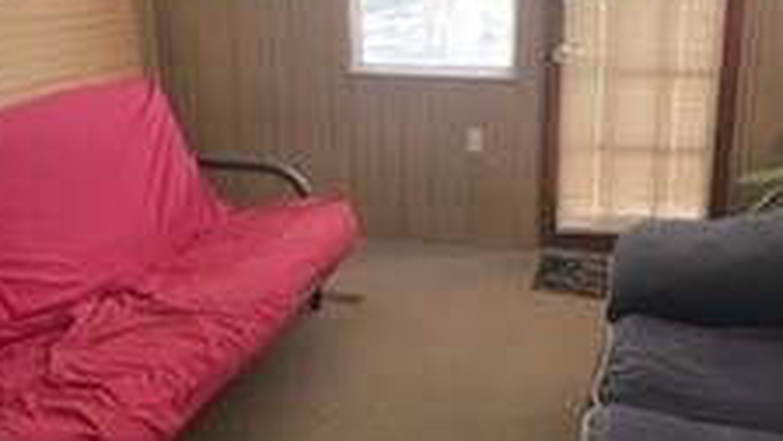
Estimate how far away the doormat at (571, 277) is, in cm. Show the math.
Edges: (535, 267), (608, 277)
Real size ≈ 32.0 cm
Apparent size = √((608 - 535)² + (277 - 267)²) = 74 px
Focal length ≈ 910 px
Distance = focal length · real size / apparent size = 910 · 32.0 / 74 = 393.5 cm
